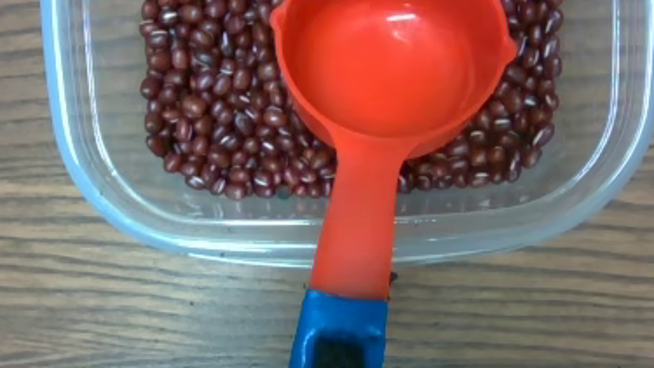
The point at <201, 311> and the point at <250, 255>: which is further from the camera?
the point at <201, 311>
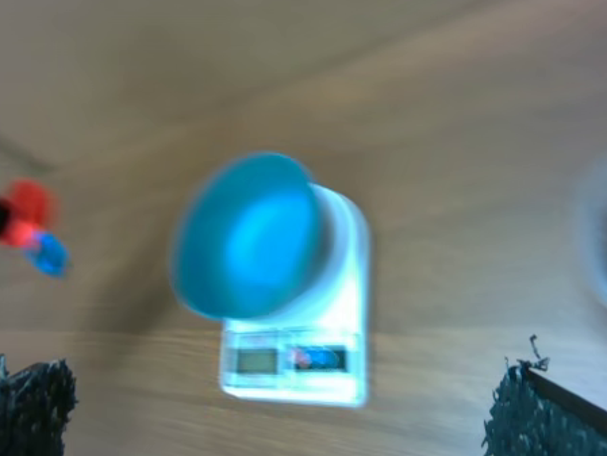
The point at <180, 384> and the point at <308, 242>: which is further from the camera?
the point at <180, 384>
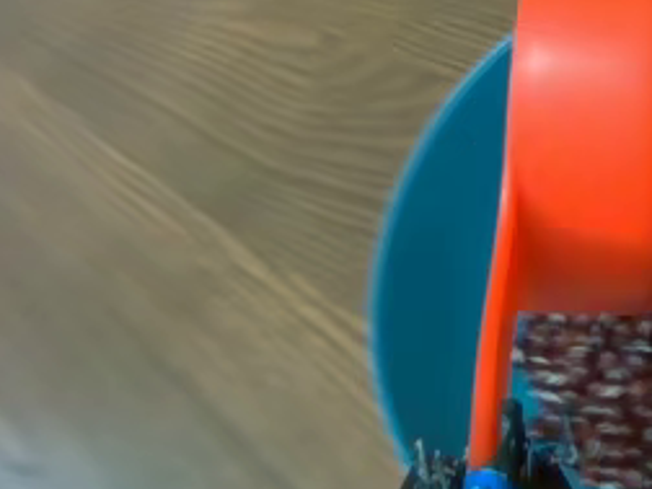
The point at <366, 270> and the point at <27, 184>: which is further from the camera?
the point at <27, 184>
